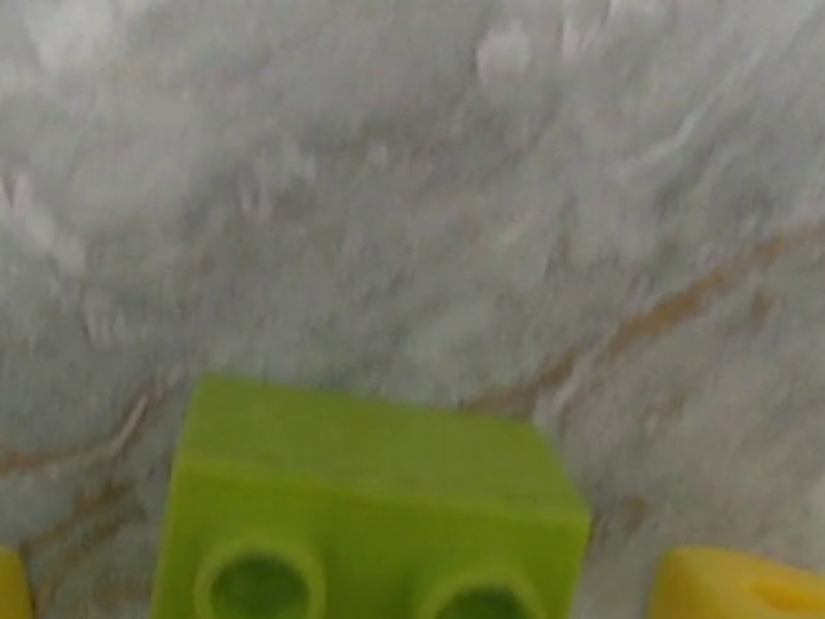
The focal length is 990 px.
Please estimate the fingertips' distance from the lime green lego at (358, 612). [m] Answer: 0.021
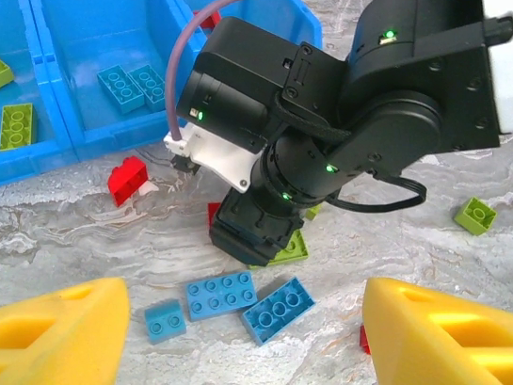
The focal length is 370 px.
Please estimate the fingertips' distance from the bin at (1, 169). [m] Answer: 0.355
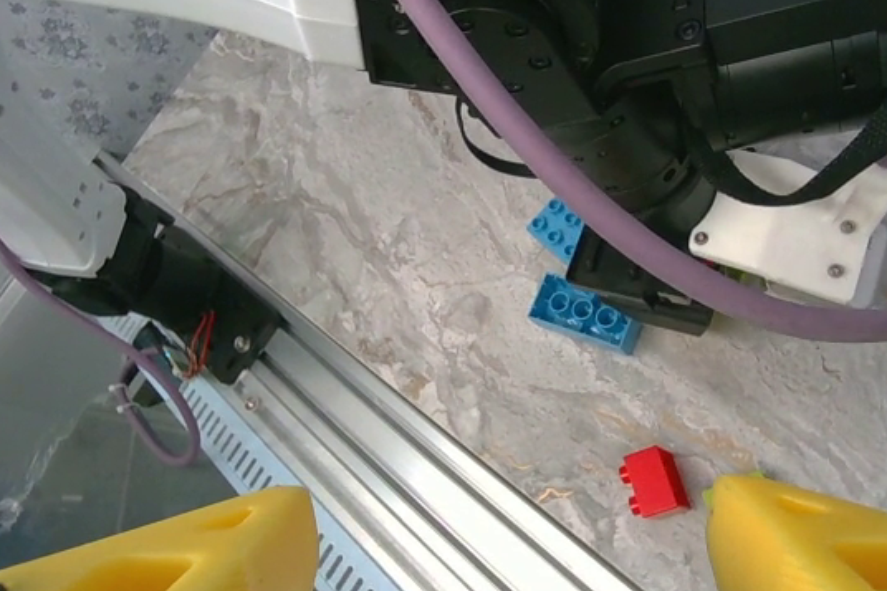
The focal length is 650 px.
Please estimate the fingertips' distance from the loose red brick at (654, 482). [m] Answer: 0.254
